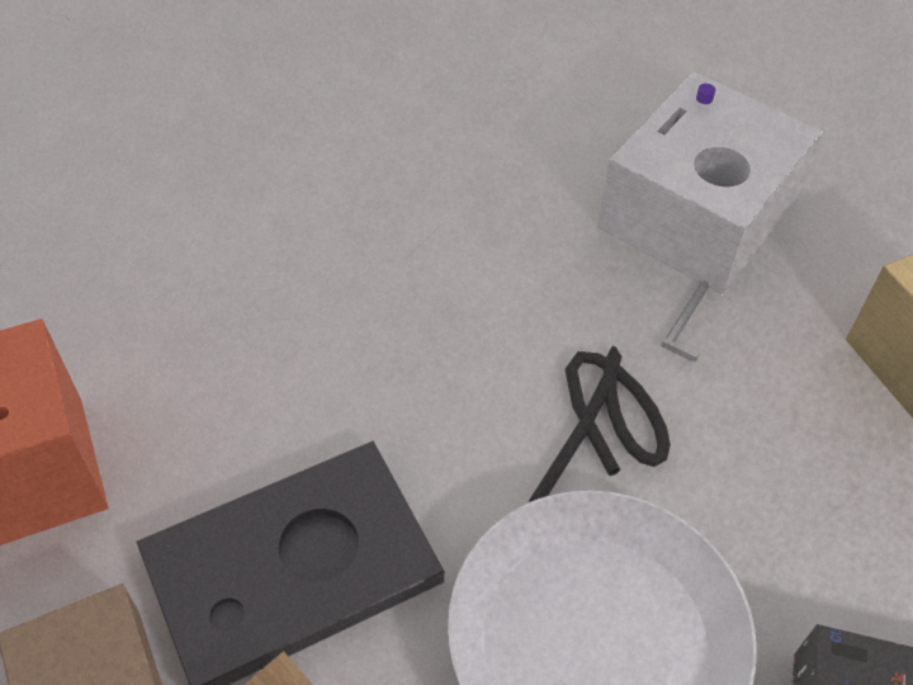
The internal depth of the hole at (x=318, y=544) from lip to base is 0.6 centimeters.
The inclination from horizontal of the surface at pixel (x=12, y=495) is 90°.
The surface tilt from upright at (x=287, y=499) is 90°.
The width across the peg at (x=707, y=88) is 0.9 centimeters.
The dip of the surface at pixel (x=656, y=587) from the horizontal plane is 0°.
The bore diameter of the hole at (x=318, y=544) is 3.3 centimeters.
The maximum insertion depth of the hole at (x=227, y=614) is 0.4 centimeters.
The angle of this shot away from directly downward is 36°.
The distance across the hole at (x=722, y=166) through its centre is 2.7 centimeters.
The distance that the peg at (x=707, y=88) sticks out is 0.6 centimeters.
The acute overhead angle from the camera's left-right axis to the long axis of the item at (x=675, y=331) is 58°.
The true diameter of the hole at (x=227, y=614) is 1.4 centimeters.
